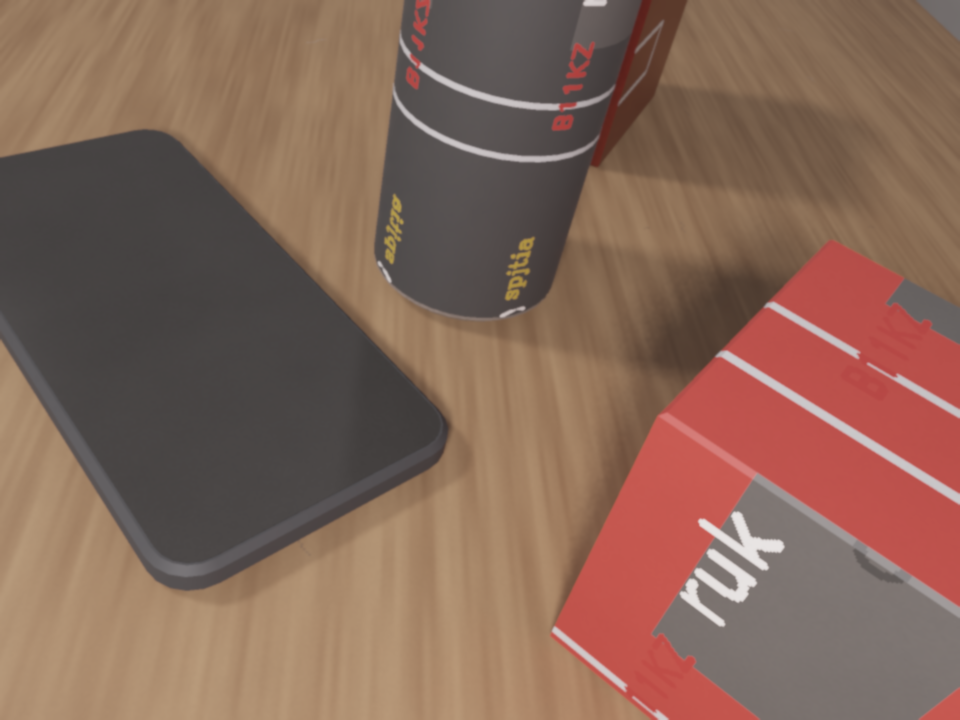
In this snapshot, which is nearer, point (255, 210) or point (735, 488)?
point (735, 488)

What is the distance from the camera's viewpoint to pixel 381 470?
182 mm

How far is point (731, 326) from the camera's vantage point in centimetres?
25.5

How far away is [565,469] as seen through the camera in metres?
0.20

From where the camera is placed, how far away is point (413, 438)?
0.621 feet

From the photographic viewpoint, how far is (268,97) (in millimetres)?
300

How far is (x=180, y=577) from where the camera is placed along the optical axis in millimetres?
158

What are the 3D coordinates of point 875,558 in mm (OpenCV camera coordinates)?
(52, 26, 112)

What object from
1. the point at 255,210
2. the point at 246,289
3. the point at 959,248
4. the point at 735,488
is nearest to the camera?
the point at 735,488

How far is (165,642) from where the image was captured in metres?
0.15

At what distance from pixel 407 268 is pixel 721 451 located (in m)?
0.12

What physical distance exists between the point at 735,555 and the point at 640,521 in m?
0.02

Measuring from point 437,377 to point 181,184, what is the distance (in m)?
0.10

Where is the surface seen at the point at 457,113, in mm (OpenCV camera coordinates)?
(-5, -55, 189)

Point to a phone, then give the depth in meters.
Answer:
(194, 359), 0.194 meters

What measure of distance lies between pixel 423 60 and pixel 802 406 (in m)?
0.11

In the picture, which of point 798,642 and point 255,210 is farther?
point 255,210

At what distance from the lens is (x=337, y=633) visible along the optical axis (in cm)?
16.2
